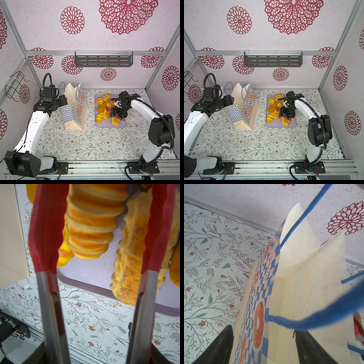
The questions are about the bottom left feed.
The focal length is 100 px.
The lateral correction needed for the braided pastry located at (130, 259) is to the right.
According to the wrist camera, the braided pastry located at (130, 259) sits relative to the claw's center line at 4.5 centimetres up.
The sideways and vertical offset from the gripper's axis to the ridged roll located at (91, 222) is 0.5 centimetres to the left and 8.2 centimetres up.
